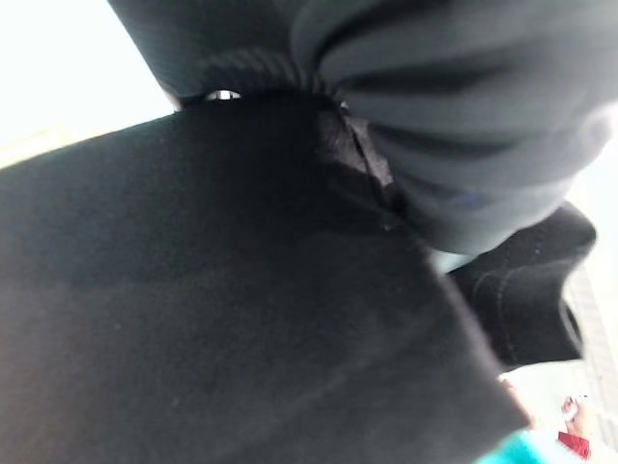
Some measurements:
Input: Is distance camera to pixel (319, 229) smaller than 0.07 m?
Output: no
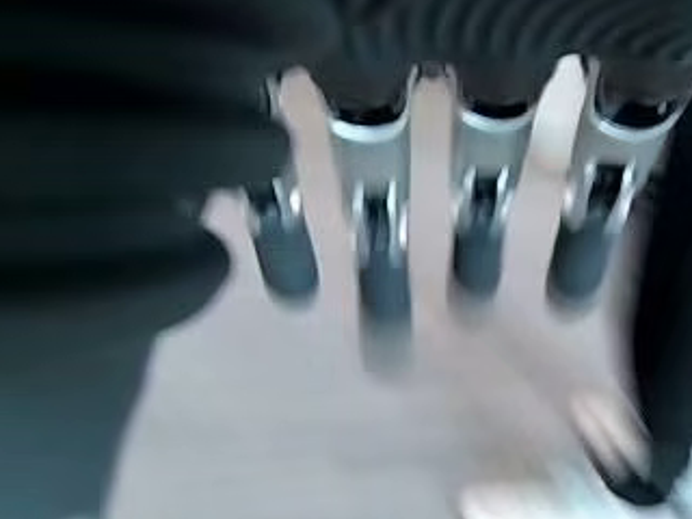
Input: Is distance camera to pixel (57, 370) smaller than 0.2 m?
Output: yes
